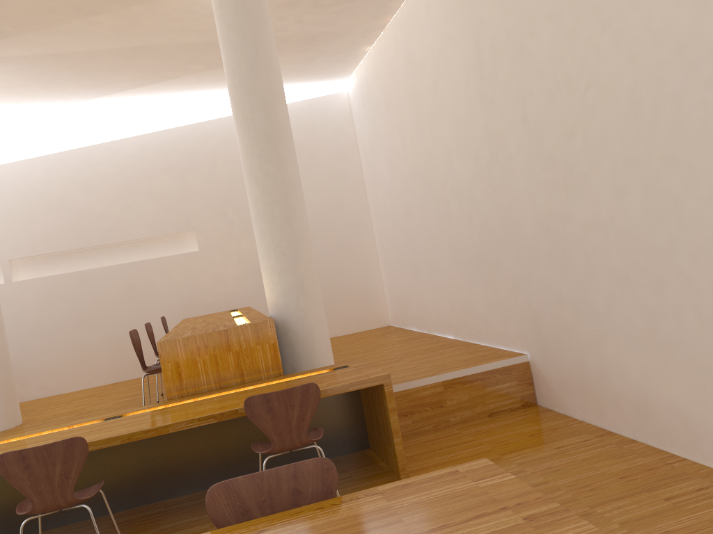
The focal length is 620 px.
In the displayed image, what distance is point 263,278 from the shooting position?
4.72 meters

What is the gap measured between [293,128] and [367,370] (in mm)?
4907

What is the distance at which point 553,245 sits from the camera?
12.8ft

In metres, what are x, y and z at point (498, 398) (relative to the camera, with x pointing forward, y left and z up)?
(4.44, -1.02, -0.95)

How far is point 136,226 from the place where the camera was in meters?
7.43

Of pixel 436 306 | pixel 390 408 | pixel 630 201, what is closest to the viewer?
pixel 630 201

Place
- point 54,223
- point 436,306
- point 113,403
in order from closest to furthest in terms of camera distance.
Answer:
point 113,403, point 436,306, point 54,223

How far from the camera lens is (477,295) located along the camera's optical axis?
522 centimetres

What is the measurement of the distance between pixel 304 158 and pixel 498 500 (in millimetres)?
6749

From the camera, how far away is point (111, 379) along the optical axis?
24.0 ft

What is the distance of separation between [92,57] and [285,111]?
7.70ft

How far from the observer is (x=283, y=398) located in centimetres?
310

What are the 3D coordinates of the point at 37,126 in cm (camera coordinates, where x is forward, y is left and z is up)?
(734, 380, 167)

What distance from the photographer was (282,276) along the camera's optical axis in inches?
181

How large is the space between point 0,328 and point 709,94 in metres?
5.62

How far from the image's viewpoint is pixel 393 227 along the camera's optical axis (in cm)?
720

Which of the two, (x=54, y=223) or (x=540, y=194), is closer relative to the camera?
(x=540, y=194)

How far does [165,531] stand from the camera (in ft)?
11.0

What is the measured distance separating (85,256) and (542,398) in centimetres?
565

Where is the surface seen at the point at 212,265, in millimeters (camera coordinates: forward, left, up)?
(7610, 1781, 13)

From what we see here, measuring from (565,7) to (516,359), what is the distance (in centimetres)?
237

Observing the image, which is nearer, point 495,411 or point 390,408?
point 390,408

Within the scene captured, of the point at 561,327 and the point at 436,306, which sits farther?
the point at 436,306
